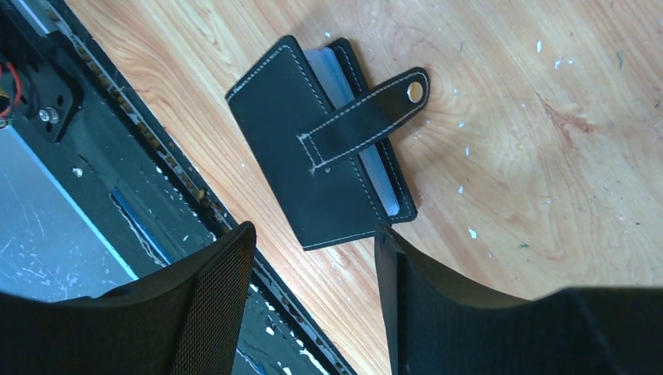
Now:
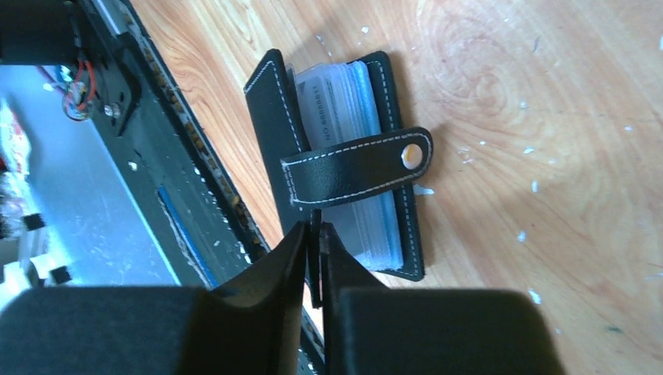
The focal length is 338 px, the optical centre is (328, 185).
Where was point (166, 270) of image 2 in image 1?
[125, 275]
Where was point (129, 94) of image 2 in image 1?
[70, 97]
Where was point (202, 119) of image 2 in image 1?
[162, 118]
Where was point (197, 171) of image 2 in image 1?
[159, 170]
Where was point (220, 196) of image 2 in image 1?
[186, 191]
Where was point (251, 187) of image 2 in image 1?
[222, 178]
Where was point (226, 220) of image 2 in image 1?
[195, 214]
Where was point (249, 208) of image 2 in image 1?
[220, 198]
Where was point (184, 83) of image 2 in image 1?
[139, 83]
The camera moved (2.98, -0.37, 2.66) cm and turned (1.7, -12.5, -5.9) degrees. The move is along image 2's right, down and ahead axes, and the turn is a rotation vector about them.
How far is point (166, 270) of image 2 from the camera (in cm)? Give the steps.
In image 1: (125, 275)
Lens distortion: small
With the camera's turn undone = (125, 275) rotated by (-1.7, 12.5, 5.9) degrees = (206, 260)
Parallax in x = 206 − 166 = 40 px
Pixels from centre = 206 − 328 = -122 px
Depth = (focal length × move right − pixels from centre × move ahead) ÷ parallax = (338 × 2.98 − (-122) × 2.66) ÷ 40 = (1007.24 − (-324.52)) ÷ 40 = 1331.76 ÷ 40 = 33.3 cm
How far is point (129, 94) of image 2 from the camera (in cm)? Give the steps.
In image 1: (70, 97)
Lens distortion: small
With the camera's turn undone = (70, 97) rotated by (-1.7, 12.5, 5.9) degrees = (181, 98)
Parallax in x = 181 − 129 = 52 px
Pixels from centre = 181 − 328 = -147 px
Depth = (focal length × move right − pixels from centre × move ahead) ÷ parallax = (338 × 2.98 − (-147) × 2.66) ÷ 52 = (1007.24 − (-391.02)) ÷ 52 = 1398.26 ÷ 52 = 26.9 cm
